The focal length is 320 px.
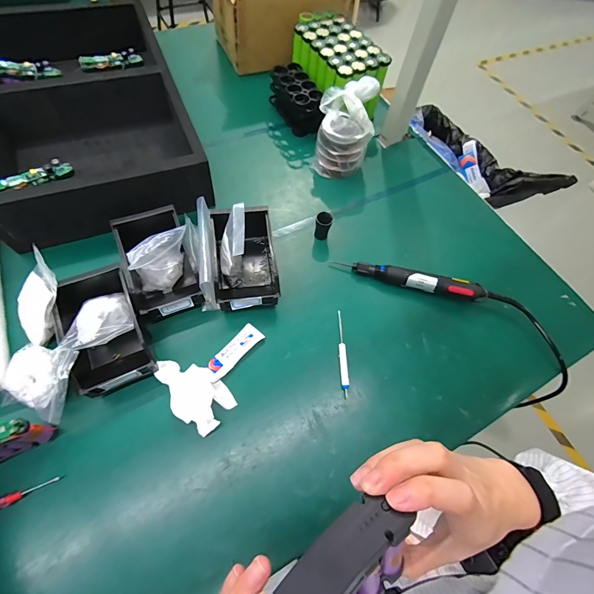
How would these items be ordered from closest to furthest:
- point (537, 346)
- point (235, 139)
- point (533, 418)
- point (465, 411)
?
1. point (465, 411)
2. point (537, 346)
3. point (235, 139)
4. point (533, 418)

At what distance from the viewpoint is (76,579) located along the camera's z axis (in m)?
0.39

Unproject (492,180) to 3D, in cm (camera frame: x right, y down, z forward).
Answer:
(63.5, -37.8, 103.5)

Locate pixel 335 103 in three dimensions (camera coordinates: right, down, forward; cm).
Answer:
(7.9, -40.1, 65.8)

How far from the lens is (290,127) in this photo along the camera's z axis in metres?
0.79

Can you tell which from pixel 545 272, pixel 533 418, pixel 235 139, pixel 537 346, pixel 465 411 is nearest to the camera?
pixel 465 411

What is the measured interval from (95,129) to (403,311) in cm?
76.0

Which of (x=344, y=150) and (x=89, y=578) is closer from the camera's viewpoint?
(x=89, y=578)

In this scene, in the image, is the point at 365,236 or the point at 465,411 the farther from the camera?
the point at 365,236

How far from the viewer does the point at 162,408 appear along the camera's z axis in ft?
1.57

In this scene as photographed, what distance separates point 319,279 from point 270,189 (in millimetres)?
263

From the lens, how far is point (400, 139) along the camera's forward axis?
31.56 inches

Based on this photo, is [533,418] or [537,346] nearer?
[537,346]

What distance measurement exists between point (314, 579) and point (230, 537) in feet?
1.03

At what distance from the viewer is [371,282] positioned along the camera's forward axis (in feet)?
1.96

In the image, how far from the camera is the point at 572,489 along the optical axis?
28.5cm

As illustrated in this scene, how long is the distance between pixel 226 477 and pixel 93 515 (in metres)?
0.18

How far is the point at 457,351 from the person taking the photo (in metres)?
0.56

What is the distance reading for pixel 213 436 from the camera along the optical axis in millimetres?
466

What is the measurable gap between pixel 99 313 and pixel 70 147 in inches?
17.28

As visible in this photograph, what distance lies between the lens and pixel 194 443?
464 millimetres

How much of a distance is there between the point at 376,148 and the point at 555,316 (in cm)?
53.7

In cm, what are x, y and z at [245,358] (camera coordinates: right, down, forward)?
(-8.4, 10.1, 52.1)
